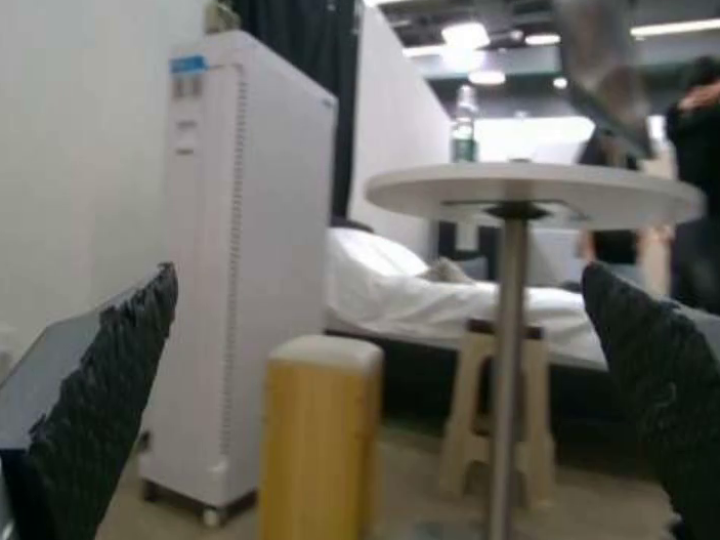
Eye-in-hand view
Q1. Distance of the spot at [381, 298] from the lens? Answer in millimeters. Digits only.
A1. 2278

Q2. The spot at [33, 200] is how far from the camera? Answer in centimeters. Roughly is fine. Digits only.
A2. 136

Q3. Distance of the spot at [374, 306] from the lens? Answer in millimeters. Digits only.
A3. 2294

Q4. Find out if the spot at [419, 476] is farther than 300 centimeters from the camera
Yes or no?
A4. No.

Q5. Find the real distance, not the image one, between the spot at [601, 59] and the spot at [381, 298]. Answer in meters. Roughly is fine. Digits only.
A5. 1.44

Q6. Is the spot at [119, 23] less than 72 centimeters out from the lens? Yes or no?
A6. No.

